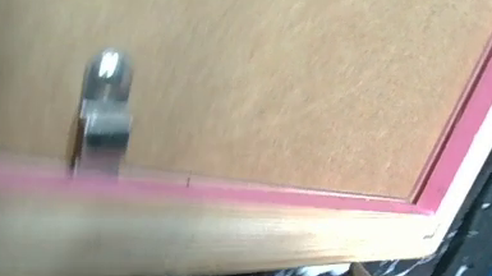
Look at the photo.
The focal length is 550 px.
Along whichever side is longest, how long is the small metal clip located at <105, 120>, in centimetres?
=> 2.0 cm
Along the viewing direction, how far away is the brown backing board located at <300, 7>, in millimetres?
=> 105 mm
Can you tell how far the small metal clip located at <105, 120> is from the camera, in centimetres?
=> 8.7 cm
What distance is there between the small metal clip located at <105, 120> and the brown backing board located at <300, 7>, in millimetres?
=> 43 mm
